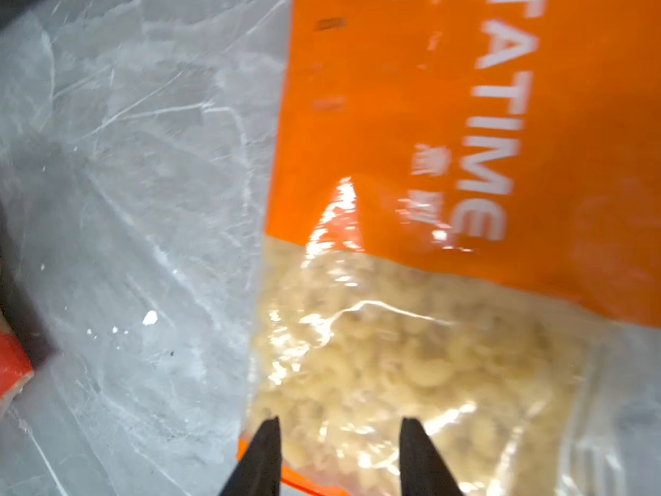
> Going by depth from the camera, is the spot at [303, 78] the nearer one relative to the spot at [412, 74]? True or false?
false
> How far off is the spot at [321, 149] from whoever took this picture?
16.6 centimetres
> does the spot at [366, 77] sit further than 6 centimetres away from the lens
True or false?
true
